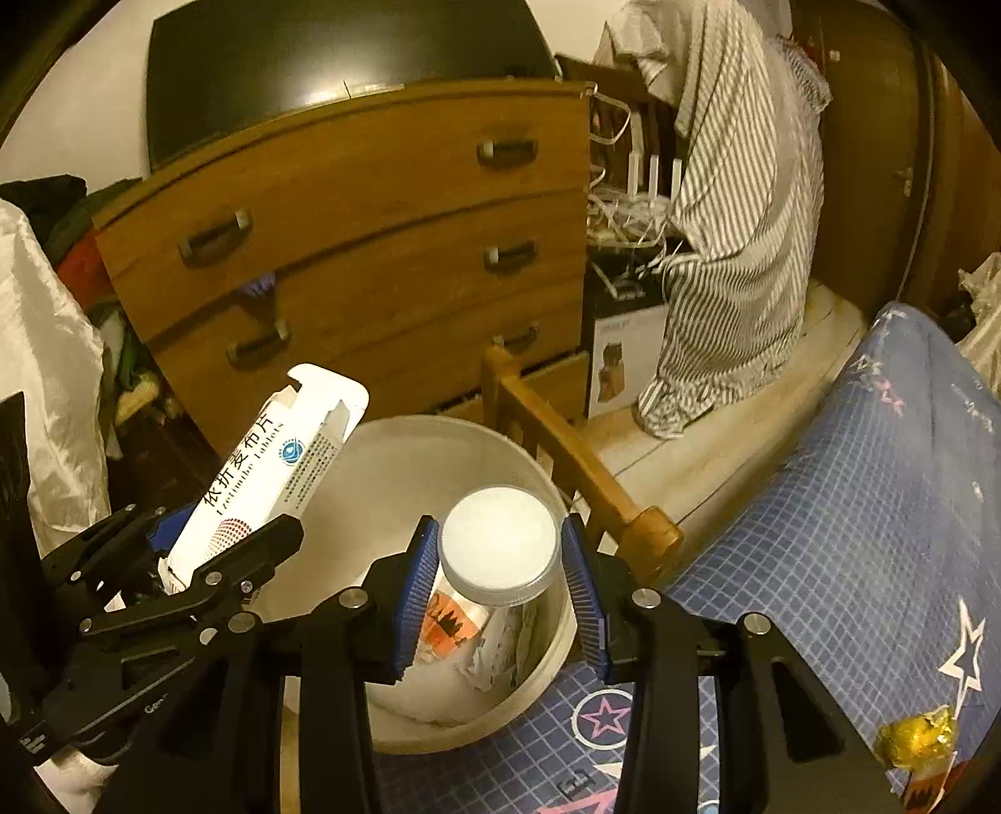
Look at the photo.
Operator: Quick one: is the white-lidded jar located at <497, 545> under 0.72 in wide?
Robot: no
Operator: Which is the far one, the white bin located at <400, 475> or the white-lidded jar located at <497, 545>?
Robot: the white bin
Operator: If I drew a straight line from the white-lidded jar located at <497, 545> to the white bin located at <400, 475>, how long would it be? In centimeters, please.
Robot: approx. 24.6 cm
